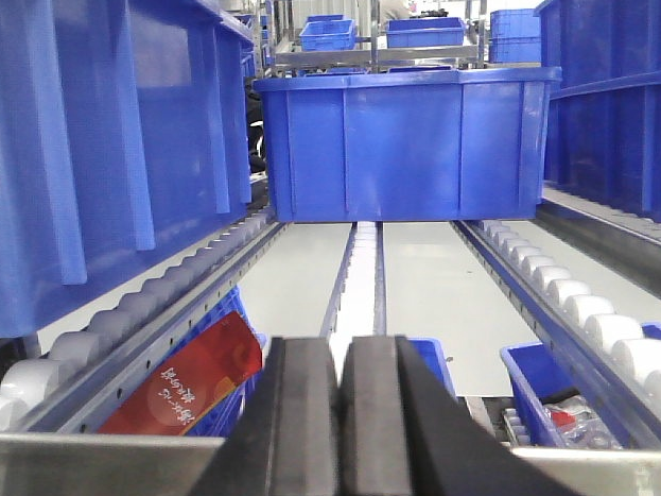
Input: Tell me if the spot at column 33, row 224 is farther away than the spot at column 351, row 361.
Options: Yes | No
Output: Yes
Input: Tell me if the spot at column 85, row 164 is farther away than the stainless-steel rail at column 100, row 463.
Options: Yes | No
Output: Yes
Input: Tell me if the spot at column 76, row 226 is farther away than the spot at column 465, row 465.
Options: Yes | No
Output: Yes
Input: Tell me if the spot at column 137, row 332 is farther away than the spot at column 422, row 105.
Options: No | Yes
Output: No
Input: I'd like to know the distance between the stainless-steel rail at column 100, row 463 and the spot at column 351, row 361.
Options: 3.2 inches | 1.9 inches | 5.4 inches | 9.1 inches
Output: 5.4 inches
